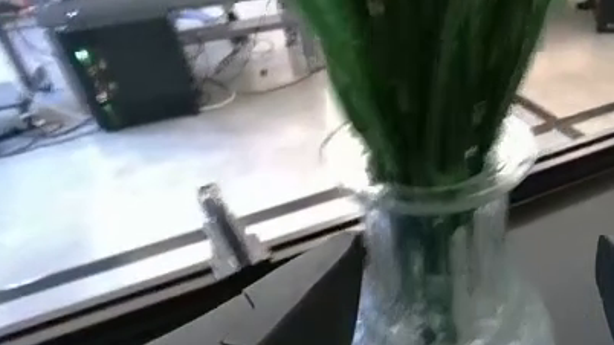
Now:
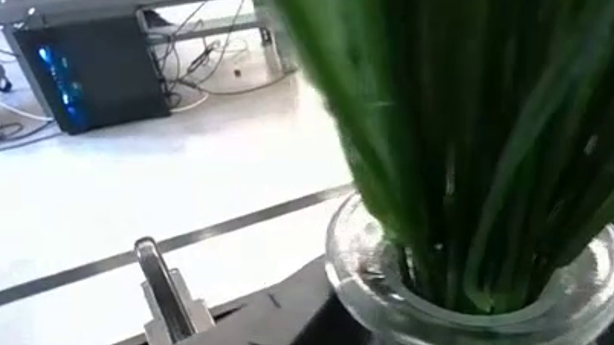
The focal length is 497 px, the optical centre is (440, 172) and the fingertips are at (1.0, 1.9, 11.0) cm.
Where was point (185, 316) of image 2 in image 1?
[241, 243]
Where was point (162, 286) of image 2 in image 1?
[226, 221]
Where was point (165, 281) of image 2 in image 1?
[224, 217]
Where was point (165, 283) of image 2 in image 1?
[224, 218]
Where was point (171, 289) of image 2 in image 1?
[229, 224]
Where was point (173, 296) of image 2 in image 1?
[234, 229]
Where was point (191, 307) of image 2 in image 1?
[246, 238]
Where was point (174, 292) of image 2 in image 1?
[231, 226]
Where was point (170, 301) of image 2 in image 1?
[232, 232]
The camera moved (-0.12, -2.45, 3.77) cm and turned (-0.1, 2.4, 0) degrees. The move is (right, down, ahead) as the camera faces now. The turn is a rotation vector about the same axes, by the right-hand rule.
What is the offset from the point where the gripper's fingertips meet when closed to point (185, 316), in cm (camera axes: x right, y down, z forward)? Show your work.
Match in image 1: (241, 243)
Lens distortion: small
With the camera's turn undone = (241, 243) rotated by (0.1, -2.4, 0) degrees = (216, 243)
Parallax in y = 243 - 316 = -73 px
Pixels from centre = 243 - 172 = 71 px
Depth = (focal length * move down - pixels from centre * move ahead) / parallax = (497 * (-2.45) - 71 * 3.77) / (-73) = (-1217.65 - 267.67) / (-73) = -1485.32 / (-73) = 20.3 cm
Right of the camera ≈ -10.5 cm
Down from the camera ≈ 6.0 cm
Offset = (right, down, depth) - fingertips = (-10.5, 6.0, 20.3) - (1.0, 1.9, 11.0) = (-11.5, 4.1, 9.3) cm
Between the fingers? no
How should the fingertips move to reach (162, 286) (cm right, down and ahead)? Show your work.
Match in image 1: (226, 221)
Lens distortion: small
With the camera's turn undone = (226, 221) rotated by (0.1, -2.4, 0) degrees = (201, 221)
Parallax in y = 221 - 286 = -65 px
Pixels from centre = 221 - 172 = 49 px
Depth = (focal length * move down - pixels from centre * move ahead) / parallax = (497 * (-2.45) - 49 * 3.77) / (-65) = (-1217.65 - 184.73) / (-65) = -1402.38 / (-65) = 21.6 cm
Right of the camera = (x - centre x) * depth / focal length = (162 - 440) * 21.6 / 497 = -12.1 cm
Down from the camera = (y - centre y) * depth / focal length = (286 - 172) * 21.6 / 497 = 5.0 cm
Offset = (right, down, depth) - fingertips = (-12.1, 5.0, 21.6) - (1.0, 1.9, 11.0) = (-13.1, 3.1, 10.6) cm
Between the fingers? no
